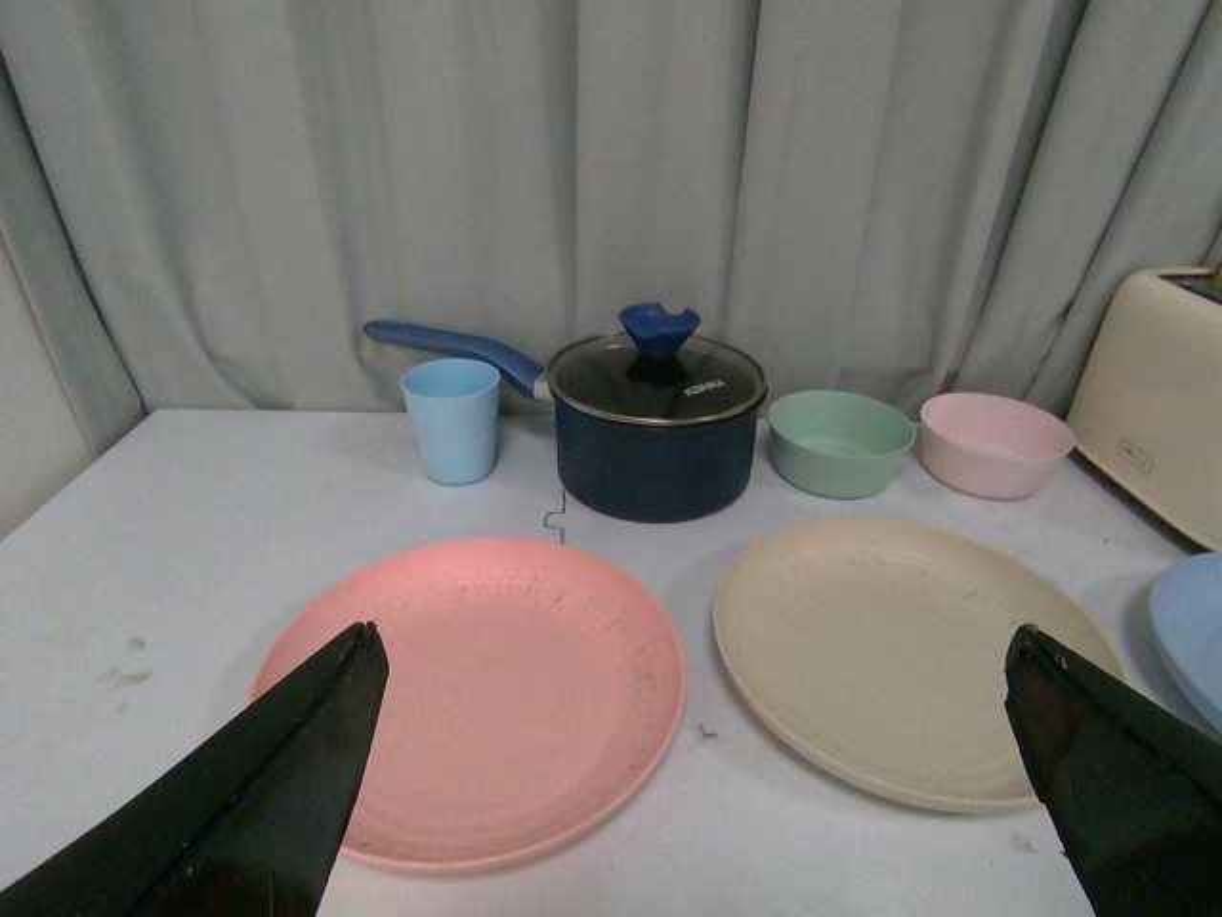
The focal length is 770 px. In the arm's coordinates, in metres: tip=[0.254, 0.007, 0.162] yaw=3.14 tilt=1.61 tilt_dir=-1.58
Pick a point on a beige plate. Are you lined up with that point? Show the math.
Beige plate: pixel (863, 629)
Going straight down, the gripper lands: below the picture
Error right in the picture ≈ 0.159 m
Error up in the picture ≈ 0.288 m
Picture right, in the arm's axes = (cos(yaw), sin(yaw)) = (cos(3.14), sin(3.14)) = (-1.000, 0.002)
Picture up, in the arm's axes = (-sin(yaw), cos(yaw)) = (-0.002, -1.000)
Move = error right × picture right + error up × picture up = 0.159 × (-1.000, 0.002) + 0.288 × (-0.002, -1.000) = (-0.160, -0.288) m
Goal = tip + move = (0.254, 0.007) + (-0.160, -0.288) = (0.094, -0.281) m
Length of the move = √((-0.160)² + (-0.288)²) = 0.329 m
Lined up (within 0.02 m)? 0.329 ≥ 0.02, so no
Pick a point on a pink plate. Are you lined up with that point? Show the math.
Pink plate: pixel (531, 705)
Going straight down, the gripper lands: below the picture
Error right in the picture ≈ -0.040 m
Error up in the picture ≈ 0.227 m
Picture right, in the arm's axes = (cos(yaw), sin(yaw)) = (cos(3.14), sin(3.14)) = (-1.000, 0.002)
Picture up, in the arm's axes = (-sin(yaw), cos(yaw)) = (-0.002, -1.000)
Move = error right × picture right + error up × picture up = -0.040 × (-1.000, 0.002) + 0.227 × (-0.002, -1.000) = (0.040, -0.227) m
Goal = tip + move = (0.254, 0.007) + (0.040, -0.227) = (0.294, -0.220) m
Length of the move = √(0.040² + (-0.227)²) = 0.230 m
Lined up (within 0.02 m)? 0.230 ≥ 0.02, so no
